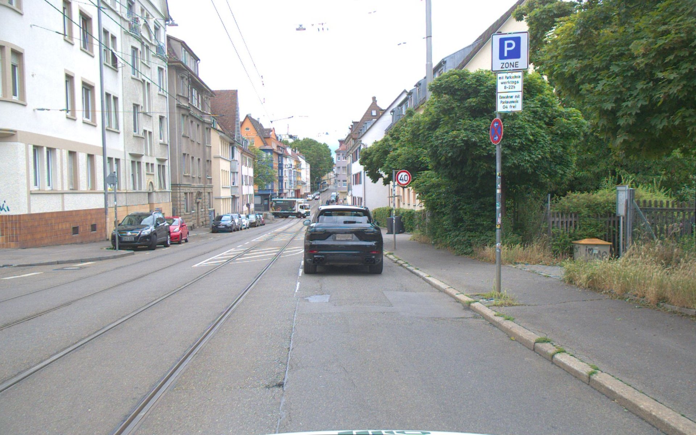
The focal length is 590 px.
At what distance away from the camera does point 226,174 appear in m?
73.7

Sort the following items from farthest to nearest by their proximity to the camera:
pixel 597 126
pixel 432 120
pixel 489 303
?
pixel 432 120
pixel 489 303
pixel 597 126

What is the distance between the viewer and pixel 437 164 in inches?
721

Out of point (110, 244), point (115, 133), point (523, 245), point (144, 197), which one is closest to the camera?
point (523, 245)

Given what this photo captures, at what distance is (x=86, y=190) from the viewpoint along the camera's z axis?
92.7 feet

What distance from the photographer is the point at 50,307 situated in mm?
9853

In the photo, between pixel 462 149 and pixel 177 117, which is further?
pixel 177 117

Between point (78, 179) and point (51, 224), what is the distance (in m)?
3.57

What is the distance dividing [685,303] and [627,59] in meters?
3.30

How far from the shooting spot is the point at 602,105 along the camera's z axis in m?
6.81

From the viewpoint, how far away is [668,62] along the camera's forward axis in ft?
19.7

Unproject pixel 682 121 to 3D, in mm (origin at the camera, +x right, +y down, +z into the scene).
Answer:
(3400, -910, 6062)

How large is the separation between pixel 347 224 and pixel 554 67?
6590 mm

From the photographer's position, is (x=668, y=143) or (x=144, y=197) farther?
(x=144, y=197)

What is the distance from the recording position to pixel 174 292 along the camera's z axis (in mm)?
11534

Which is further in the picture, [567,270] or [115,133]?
[115,133]

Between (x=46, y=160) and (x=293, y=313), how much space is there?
1988cm

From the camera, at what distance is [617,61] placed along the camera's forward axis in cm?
680

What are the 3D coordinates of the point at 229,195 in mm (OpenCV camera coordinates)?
(-15827, -2219, 74591)

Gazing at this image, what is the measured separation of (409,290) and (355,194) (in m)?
67.0

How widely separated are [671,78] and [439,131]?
9885mm

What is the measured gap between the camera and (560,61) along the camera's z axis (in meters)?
7.84

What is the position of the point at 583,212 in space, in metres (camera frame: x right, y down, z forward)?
(6.04, -0.04, 15.40)
